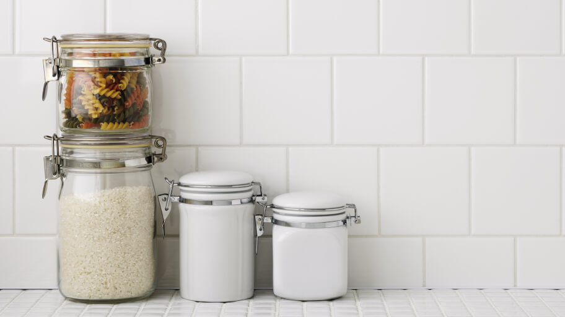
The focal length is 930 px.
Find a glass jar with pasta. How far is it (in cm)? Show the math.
Position in the image: (103, 82)
Endpoints: (44, 85), (150, 79)
Apparent size = √((150 − 44)² + (85 − 79)²) = 106 px
Physical size ≈ 11.9 cm
Distance from the camera = focal length × physical size ÷ apparent size = 930 × 11.9 ÷ 106 = 104.4 cm
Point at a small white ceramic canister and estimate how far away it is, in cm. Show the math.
Position in the image: (216, 234)
Endpoints: (214, 171), (218, 301)
Apparent size = √((218 − 214)² + (301 − 171)²) = 130 px
Physical size ≈ 14.7 cm
Distance from the camera = focal length × physical size ÷ apparent size = 930 × 14.7 ÷ 130 = 105.2 cm
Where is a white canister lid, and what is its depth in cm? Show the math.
Position in the image: (215, 185)
Endpoints: (178, 185), (253, 184)
Apparent size = √((253 − 178)² + (185 − 184)²) = 75 px
Physical size ≈ 8.3 cm
Distance from the camera = focal length × physical size ÷ apparent size = 930 × 8.3 ÷ 75 = 102.9 cm
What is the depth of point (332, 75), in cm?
111.5
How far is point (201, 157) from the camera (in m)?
1.119
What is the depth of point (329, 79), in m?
1.115
